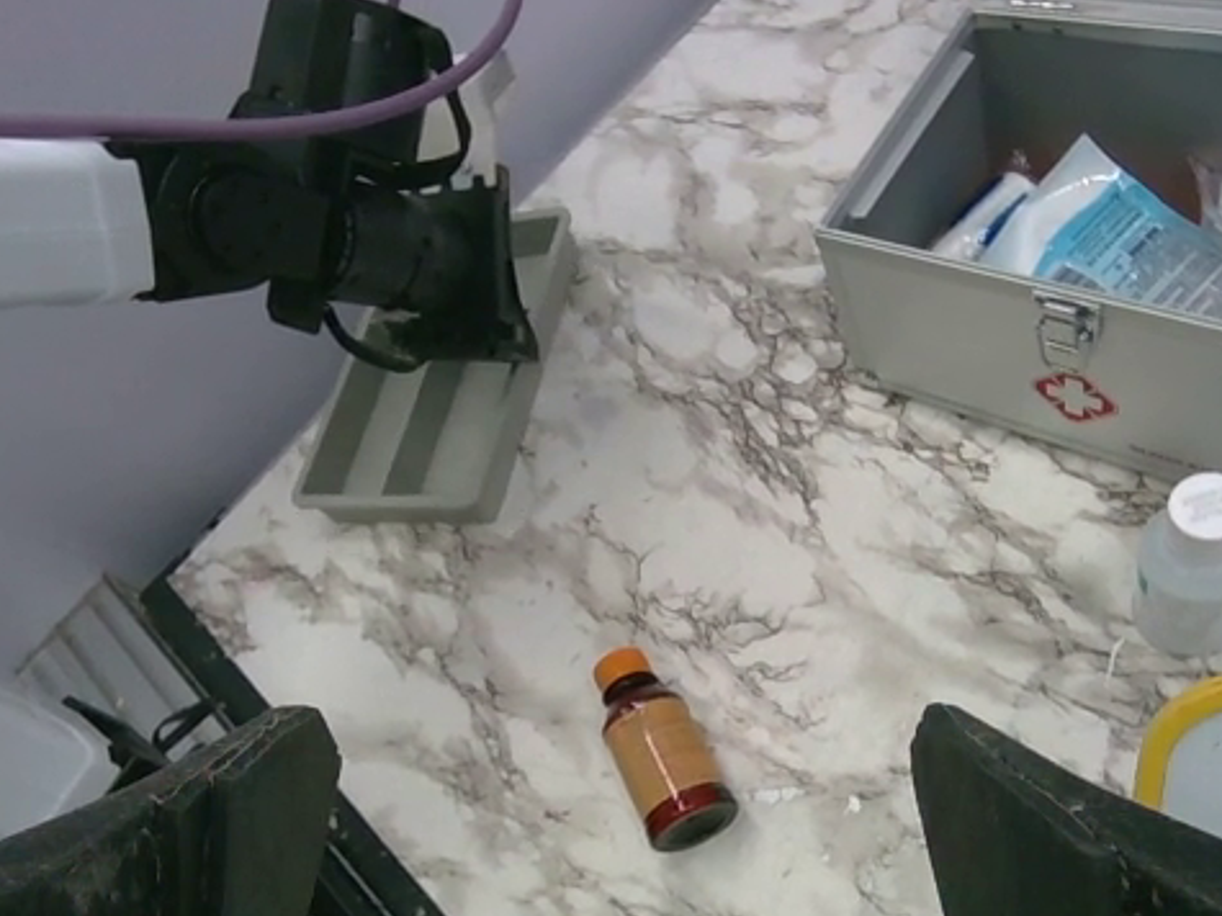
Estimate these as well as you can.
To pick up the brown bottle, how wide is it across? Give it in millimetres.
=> 41
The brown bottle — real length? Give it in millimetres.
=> 102
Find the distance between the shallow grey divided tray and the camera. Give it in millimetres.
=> 655
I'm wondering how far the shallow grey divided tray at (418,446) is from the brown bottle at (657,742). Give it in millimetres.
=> 292
